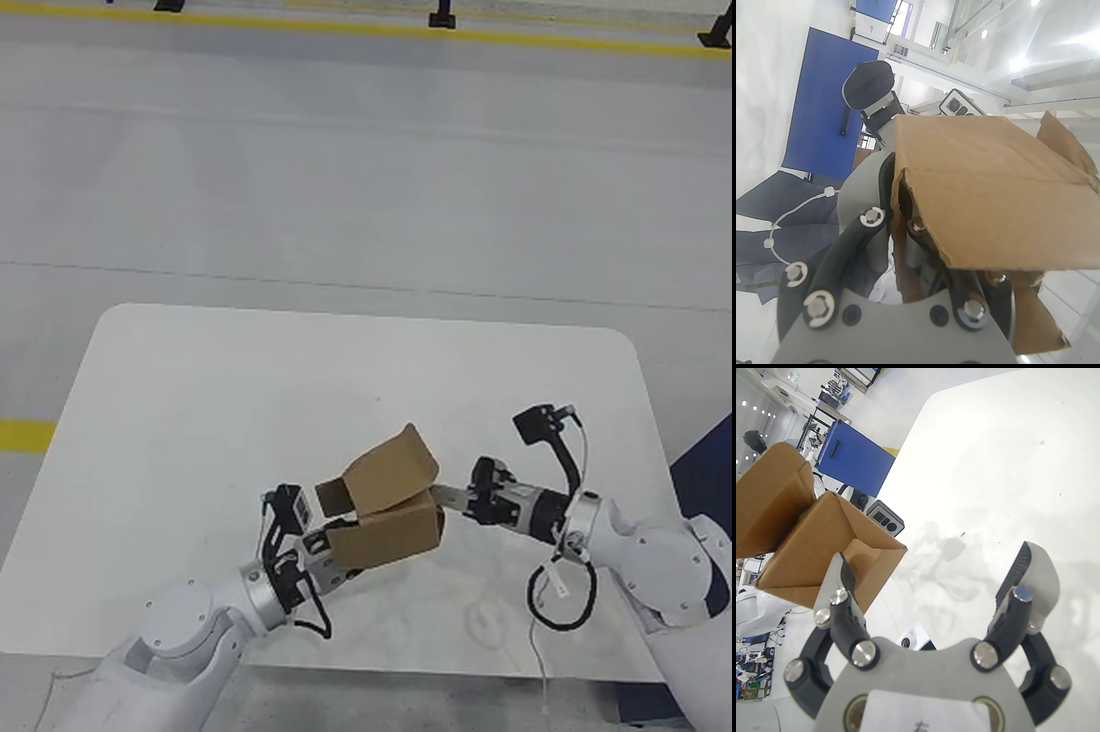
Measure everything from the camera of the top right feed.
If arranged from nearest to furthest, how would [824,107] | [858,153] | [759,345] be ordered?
[824,107] → [858,153] → [759,345]

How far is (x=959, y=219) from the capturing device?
0.085 m

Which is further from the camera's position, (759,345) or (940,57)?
(940,57)

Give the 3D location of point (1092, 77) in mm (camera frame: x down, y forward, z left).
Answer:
(-2158, 4276, -3636)

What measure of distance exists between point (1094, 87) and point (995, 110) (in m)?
2.481

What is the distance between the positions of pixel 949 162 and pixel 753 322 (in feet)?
11.725

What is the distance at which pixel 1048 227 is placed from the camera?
0.089m

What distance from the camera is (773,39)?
0.291 meters

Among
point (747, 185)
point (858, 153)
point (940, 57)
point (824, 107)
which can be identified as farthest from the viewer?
point (940, 57)

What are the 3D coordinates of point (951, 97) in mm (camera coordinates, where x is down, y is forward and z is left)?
(-114, 279, -46)

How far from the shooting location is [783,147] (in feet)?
1.561

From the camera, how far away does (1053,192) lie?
0.105 metres

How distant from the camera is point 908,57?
5.691 metres

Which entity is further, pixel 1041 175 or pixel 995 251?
pixel 1041 175

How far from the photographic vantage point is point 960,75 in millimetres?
6008

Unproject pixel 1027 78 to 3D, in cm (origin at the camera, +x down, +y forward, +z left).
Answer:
(-265.3, 538.3, -281.5)

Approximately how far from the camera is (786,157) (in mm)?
541

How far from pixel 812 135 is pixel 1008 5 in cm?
615.6

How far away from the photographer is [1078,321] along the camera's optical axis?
4.450m

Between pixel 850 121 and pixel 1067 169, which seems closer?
pixel 1067 169

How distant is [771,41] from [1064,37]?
5843mm

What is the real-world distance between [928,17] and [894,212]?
25.103ft

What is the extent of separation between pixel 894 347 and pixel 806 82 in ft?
2.096
